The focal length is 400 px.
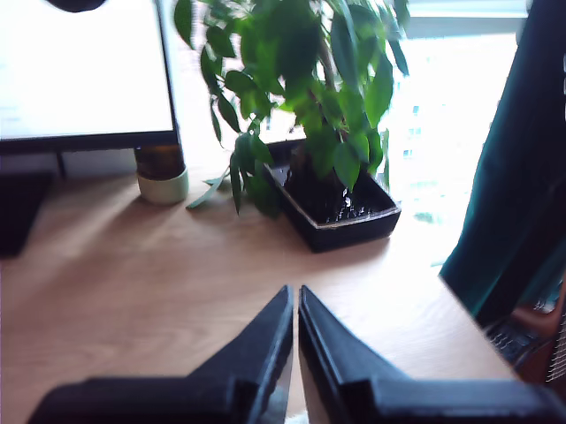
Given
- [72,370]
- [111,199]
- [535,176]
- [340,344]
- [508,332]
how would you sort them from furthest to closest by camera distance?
[508,332] > [535,176] > [111,199] > [72,370] > [340,344]

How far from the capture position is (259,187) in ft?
1.65

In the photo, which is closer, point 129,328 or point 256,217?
point 129,328

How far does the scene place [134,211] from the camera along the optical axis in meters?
0.51

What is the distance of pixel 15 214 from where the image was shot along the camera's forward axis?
479mm

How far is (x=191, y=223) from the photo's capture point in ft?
1.62

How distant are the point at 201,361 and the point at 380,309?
178mm

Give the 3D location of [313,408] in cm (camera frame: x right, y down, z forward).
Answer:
(0.6, 4.8, 10.0)

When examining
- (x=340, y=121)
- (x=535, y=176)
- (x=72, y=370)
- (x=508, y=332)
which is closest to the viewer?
(x=72, y=370)

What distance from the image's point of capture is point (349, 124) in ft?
1.48

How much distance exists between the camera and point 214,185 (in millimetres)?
553

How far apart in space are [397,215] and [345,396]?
16.88 inches

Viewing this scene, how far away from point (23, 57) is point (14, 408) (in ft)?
0.98

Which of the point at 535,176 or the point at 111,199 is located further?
the point at 535,176

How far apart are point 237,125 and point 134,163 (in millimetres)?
202

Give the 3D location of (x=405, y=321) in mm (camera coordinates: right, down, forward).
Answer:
(112, 104, 387)

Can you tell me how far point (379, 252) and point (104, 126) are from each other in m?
0.33

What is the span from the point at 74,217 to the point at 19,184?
108 millimetres

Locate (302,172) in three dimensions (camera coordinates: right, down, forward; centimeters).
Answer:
(1.7, -5.1, 49.3)

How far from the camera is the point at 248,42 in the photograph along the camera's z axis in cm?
39.7

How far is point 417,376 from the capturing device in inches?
13.35

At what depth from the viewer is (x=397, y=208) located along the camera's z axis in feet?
1.57

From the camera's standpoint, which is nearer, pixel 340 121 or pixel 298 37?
pixel 298 37
